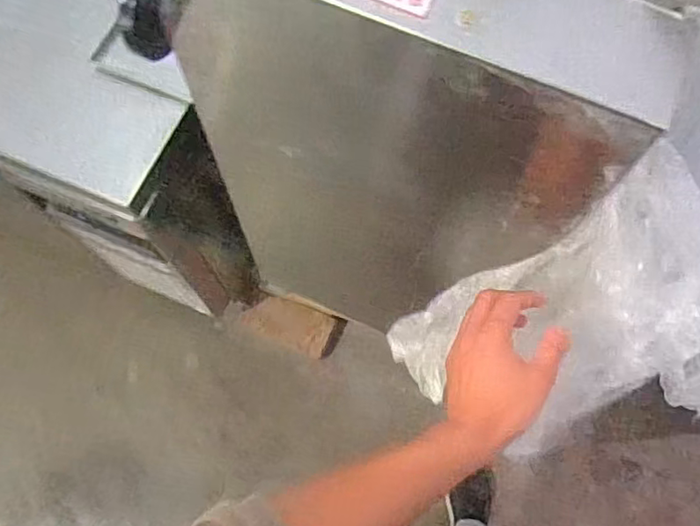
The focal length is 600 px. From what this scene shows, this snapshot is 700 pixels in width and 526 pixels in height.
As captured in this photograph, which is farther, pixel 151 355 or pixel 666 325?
pixel 151 355

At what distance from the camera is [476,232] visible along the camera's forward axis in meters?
0.710

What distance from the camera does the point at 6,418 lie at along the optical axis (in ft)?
4.887

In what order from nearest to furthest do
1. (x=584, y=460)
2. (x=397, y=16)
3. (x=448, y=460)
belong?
1. (x=397, y=16)
2. (x=448, y=460)
3. (x=584, y=460)

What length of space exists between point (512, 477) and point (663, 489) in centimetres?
35.7

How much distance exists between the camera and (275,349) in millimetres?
1542

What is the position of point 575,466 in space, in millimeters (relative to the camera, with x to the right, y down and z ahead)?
(530, 480, 1395)

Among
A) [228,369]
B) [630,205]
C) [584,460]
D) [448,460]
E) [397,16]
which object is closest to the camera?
[397,16]

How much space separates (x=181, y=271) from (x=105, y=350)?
19.20 inches

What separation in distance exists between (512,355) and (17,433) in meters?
1.406

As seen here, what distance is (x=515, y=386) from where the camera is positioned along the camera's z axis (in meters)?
0.500

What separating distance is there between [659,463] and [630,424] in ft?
0.376

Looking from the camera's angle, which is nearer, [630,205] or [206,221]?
[630,205]

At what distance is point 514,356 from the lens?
0.503 meters

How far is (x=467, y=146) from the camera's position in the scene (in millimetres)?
663

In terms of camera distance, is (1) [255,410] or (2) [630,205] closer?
(2) [630,205]

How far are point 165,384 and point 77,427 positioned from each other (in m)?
0.234

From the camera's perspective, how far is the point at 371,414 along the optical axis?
4.837 ft

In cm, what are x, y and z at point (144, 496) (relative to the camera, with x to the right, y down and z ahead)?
(-50.2, 57.3, 145.6)

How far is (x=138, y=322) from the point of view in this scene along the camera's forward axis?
59.72 inches

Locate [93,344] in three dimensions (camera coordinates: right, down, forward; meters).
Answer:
(-0.643, 0.207, 1.507)

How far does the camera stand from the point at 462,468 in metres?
0.488

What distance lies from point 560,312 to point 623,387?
100 millimetres
